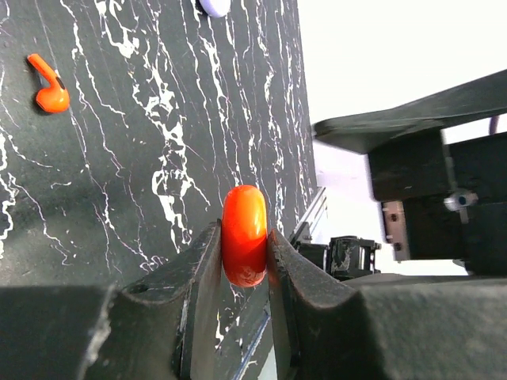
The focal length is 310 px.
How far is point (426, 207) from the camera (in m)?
0.206
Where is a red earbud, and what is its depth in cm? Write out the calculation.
Pixel: (53, 99)
Edges: (45, 62), (55, 112)
Span in pixels = sqrt((55 - 45)^2 + (112 - 62)^2) = 51 px
Physical span ≈ 2.8 cm
Depth = focal length * physical span / span in pixels = 310 * 2.8 / 51 = 17.0 cm
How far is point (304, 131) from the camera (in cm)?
68.2
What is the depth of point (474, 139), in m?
0.191
